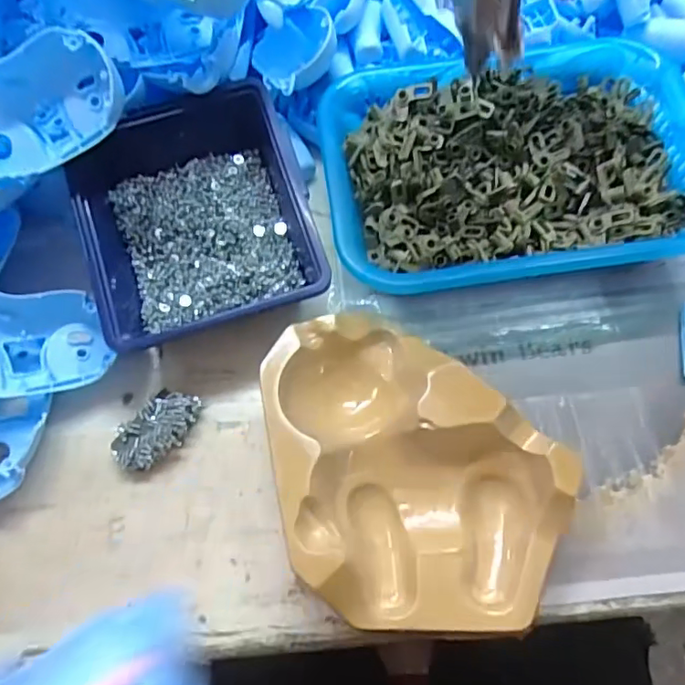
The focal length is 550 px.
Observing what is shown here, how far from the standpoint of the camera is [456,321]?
38.7 centimetres

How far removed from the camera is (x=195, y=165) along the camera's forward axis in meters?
0.408

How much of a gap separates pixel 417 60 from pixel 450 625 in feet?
1.247

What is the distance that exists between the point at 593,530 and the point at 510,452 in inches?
2.99

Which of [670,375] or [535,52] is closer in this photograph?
[670,375]

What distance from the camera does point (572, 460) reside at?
0.296 meters

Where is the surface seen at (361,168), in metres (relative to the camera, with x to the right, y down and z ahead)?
(0.013, -0.123, 0.390)

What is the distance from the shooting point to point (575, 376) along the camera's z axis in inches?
14.45

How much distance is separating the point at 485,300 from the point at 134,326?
9.47 inches

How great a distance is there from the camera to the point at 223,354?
393 millimetres

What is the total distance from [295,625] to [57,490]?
0.175m

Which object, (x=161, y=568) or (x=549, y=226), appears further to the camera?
(x=549, y=226)

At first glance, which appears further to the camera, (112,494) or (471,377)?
(112,494)

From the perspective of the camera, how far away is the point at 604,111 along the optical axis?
0.381 meters

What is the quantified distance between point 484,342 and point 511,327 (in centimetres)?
2.3

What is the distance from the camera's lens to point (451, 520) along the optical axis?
12.40 inches

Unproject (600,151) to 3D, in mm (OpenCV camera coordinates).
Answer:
(179, -133, 382)

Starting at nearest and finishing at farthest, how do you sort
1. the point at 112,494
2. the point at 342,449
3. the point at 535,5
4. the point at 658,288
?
the point at 342,449, the point at 112,494, the point at 658,288, the point at 535,5

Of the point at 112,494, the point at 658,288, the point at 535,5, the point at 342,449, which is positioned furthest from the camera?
the point at 535,5

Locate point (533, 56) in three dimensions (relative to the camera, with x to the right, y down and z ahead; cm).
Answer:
(14.7, -21.9, 42.2)

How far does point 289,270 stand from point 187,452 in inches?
5.48

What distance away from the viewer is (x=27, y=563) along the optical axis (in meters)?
0.335

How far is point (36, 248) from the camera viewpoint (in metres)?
0.408
